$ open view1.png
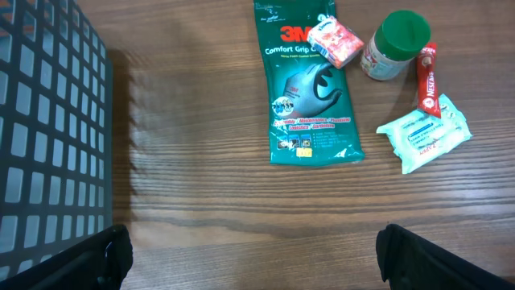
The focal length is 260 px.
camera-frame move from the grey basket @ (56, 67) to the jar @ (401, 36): 397mm right, 66mm up and 82mm forward
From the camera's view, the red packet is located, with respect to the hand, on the right.
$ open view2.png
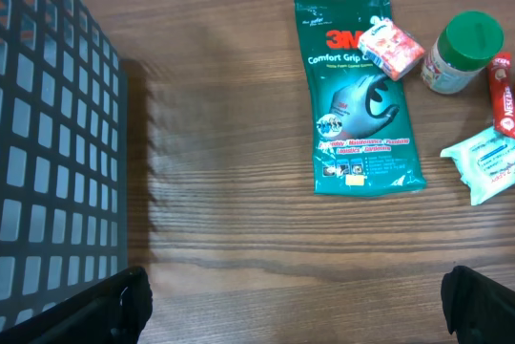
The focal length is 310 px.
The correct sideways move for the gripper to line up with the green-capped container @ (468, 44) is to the right.
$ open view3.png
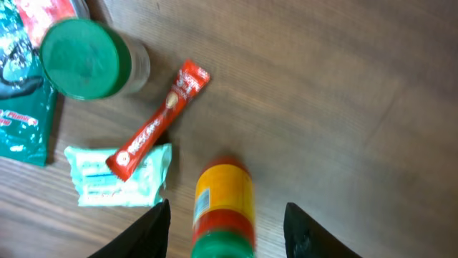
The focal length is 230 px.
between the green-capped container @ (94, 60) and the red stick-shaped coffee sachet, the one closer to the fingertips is the green-capped container.
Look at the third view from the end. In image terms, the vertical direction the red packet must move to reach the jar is up.
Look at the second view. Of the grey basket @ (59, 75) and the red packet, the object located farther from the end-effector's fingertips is the red packet.
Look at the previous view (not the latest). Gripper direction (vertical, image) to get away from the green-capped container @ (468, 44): down.
